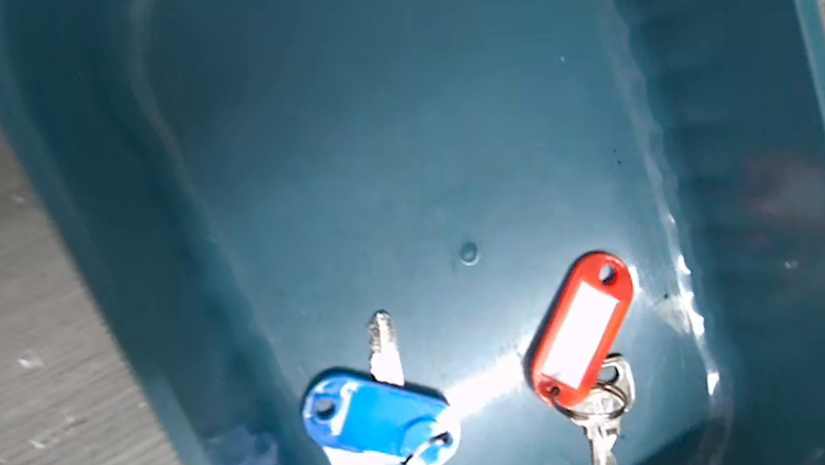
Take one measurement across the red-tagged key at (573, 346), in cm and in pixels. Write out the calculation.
Physical size: about 4.9 cm
Endpoints: (549, 402), (614, 256)
Size in the image = sqrt((614 - 549)^2 + (402 - 256)^2) = 160 px
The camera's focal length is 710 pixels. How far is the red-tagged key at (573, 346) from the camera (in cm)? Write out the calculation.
Depth = focal length * physical size / size in the image = 710 * 4.9 / 160 = 21.7 cm
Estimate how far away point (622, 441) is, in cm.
24.2
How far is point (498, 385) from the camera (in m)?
0.227
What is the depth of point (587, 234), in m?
0.226
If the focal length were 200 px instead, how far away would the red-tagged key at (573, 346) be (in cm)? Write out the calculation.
Depth = focal length * physical size / size in the image = 200 * 4.9 / 160 = 6.1 cm
